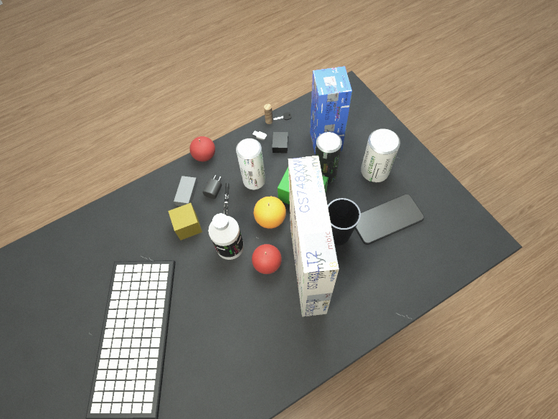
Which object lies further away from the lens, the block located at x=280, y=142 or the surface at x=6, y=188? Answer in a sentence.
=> The surface at x=6, y=188 is more distant.
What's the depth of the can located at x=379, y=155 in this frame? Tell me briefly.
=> Depth: 864 millimeters.
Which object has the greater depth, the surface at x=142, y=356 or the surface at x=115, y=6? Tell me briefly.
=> the surface at x=115, y=6
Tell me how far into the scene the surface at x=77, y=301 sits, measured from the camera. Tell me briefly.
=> 862 millimeters or so.
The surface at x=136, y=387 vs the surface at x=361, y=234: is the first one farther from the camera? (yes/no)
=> No
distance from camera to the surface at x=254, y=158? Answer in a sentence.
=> The surface at x=254, y=158 sits about 852 millimeters away.
